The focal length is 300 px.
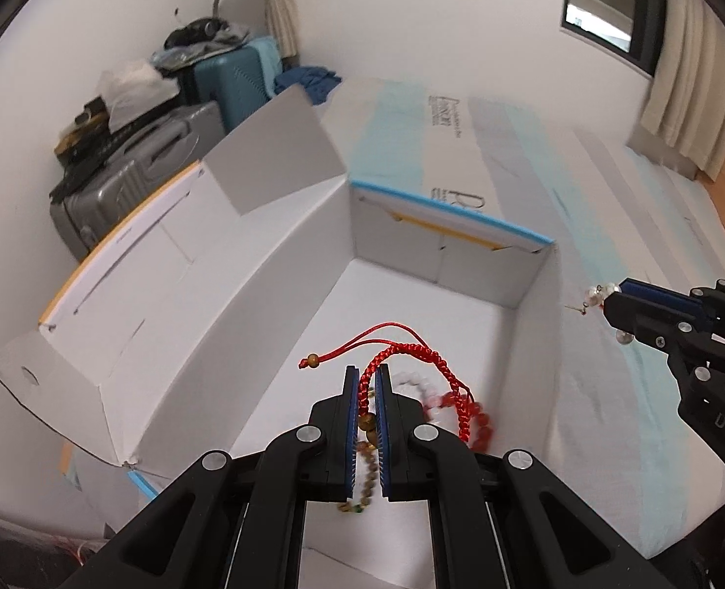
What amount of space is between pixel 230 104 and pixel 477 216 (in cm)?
73.9

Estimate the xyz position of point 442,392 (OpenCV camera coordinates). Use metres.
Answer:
(0.080, 0.097, 0.284)

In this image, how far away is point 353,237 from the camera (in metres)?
0.373

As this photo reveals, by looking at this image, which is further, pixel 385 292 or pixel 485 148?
pixel 485 148

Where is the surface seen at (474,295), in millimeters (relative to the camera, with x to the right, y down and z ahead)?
(138, 1, 356)

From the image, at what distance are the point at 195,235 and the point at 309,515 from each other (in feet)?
1.270

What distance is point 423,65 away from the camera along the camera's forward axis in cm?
85.6

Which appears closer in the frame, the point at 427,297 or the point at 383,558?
the point at 383,558

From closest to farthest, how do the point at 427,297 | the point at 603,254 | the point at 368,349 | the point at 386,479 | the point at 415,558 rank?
the point at 386,479
the point at 415,558
the point at 368,349
the point at 427,297
the point at 603,254

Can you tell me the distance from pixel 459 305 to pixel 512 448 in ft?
0.638

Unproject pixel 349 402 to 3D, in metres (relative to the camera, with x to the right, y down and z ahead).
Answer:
(-0.004, 0.035, 0.094)

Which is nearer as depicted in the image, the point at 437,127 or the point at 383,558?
the point at 383,558

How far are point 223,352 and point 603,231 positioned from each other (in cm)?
72.2

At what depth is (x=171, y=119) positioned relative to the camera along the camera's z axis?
1.707 ft

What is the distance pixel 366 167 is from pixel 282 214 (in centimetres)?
33.5

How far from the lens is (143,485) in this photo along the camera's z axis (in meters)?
0.121

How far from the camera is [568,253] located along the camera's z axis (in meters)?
0.436

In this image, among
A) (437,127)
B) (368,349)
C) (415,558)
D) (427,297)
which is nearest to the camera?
(415,558)

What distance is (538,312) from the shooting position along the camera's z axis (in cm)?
25.3

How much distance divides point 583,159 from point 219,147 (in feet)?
3.317

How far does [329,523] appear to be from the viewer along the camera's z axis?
0.676 ft

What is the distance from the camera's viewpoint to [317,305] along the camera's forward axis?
0.347 meters

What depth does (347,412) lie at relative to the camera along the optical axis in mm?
88
